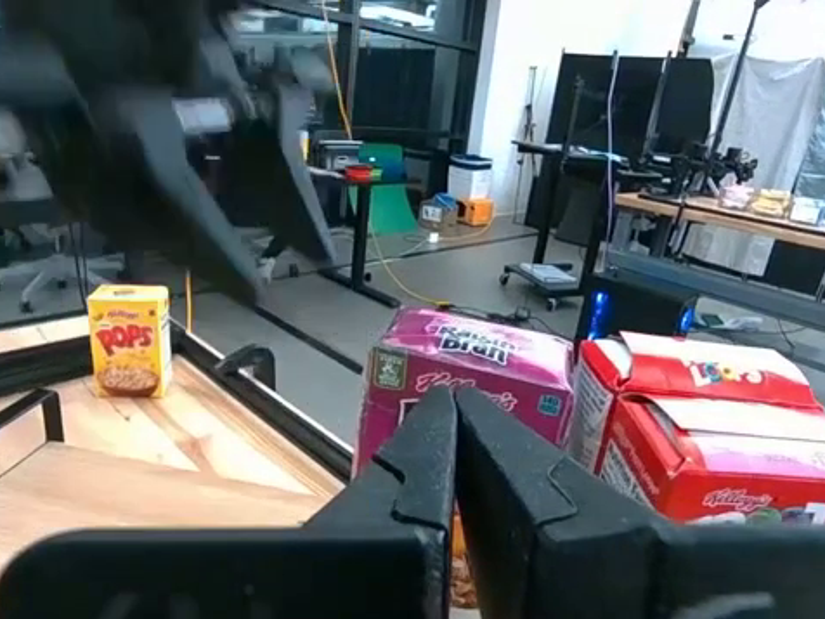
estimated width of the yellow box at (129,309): 8.1 cm
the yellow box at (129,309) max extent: 12.8 cm
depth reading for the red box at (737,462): 15.6 cm
